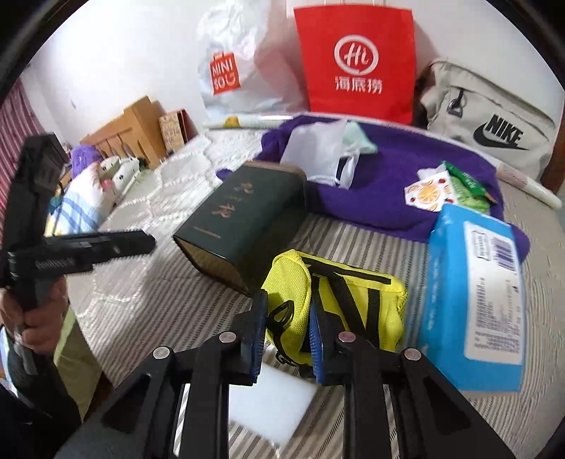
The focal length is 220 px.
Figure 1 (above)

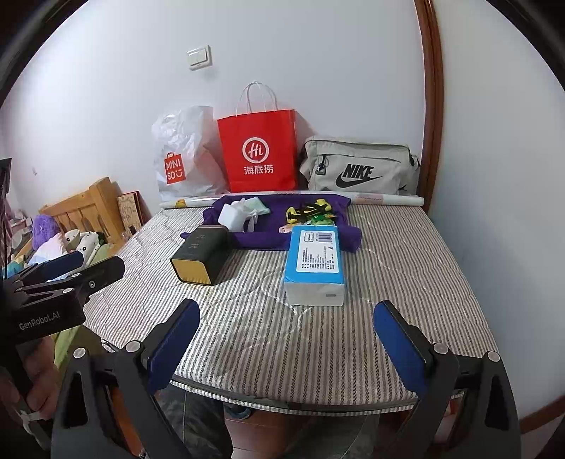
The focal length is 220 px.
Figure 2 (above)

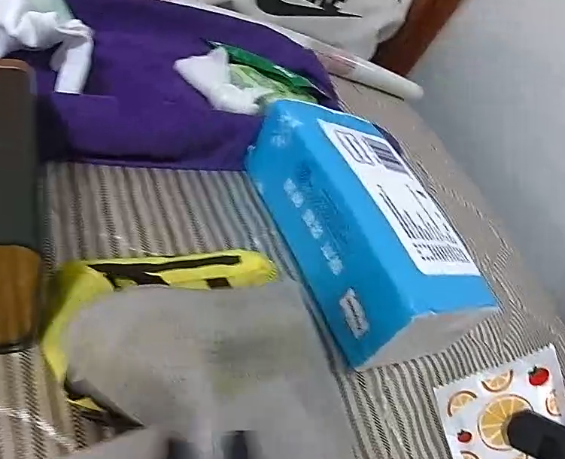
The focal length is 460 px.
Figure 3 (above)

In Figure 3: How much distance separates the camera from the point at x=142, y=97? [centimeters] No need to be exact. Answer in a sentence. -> The point at x=142, y=97 sits about 31 cm away.
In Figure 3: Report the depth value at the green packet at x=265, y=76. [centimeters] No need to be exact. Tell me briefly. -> Estimated at 36 cm.
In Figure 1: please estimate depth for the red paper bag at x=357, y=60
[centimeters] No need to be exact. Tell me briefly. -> About 29 cm from the camera.
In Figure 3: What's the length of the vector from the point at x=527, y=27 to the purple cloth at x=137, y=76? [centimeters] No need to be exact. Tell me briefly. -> ~61 cm
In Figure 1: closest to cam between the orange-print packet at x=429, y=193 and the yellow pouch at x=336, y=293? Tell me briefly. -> Closer: the yellow pouch
